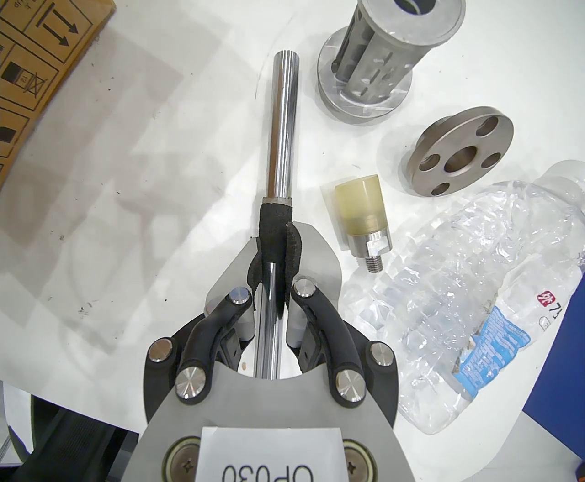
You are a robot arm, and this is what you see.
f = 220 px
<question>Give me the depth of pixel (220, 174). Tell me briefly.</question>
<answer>Approximately 15.6 cm.</answer>
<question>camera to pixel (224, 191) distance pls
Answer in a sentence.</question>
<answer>The camera is 15.7 cm from pixel (224, 191).</answer>
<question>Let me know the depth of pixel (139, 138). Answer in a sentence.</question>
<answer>Pixel (139, 138) sits about 15.4 cm away.</answer>
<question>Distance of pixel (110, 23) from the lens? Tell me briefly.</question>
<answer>About 14.7 cm from the camera.</answer>
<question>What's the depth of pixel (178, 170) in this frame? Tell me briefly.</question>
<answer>Somewhere near 15.6 cm.</answer>
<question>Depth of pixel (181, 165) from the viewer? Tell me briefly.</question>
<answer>15.6 cm from the camera.</answer>
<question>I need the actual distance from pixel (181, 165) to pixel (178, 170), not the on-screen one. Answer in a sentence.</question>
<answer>It comes to 0.4 cm.</answer>
